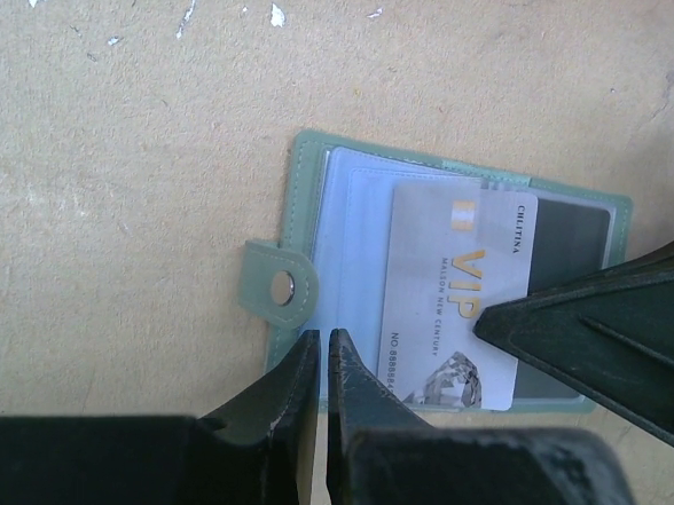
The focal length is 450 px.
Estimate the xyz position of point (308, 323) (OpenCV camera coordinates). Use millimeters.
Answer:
(-10, 26, 162)

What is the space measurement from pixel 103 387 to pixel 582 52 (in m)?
0.233

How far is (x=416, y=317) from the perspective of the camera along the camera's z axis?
6.74 inches

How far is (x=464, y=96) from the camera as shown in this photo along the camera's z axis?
0.585 feet

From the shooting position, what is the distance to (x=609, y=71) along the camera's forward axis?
7.78 inches

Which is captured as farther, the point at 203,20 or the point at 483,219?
the point at 483,219

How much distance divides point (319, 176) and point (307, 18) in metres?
0.055

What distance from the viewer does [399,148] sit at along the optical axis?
172 mm

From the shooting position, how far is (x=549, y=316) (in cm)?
15.9

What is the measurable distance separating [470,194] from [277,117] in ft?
0.258

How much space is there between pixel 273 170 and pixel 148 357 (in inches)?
3.07

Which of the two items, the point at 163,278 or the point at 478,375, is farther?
the point at 478,375

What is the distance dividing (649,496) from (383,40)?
10.63 inches

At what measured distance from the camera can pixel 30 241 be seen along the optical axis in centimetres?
14.0

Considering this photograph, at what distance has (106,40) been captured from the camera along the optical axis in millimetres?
141

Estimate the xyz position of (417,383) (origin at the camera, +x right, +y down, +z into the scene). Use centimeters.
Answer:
(3.2, 5.1, 17.3)

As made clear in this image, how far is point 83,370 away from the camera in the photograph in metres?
0.147

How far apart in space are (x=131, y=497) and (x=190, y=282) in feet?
0.429

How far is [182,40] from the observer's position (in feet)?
0.483

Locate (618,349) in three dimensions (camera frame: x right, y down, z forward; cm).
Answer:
(9.8, 3.4, 15.0)

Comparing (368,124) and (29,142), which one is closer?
(29,142)
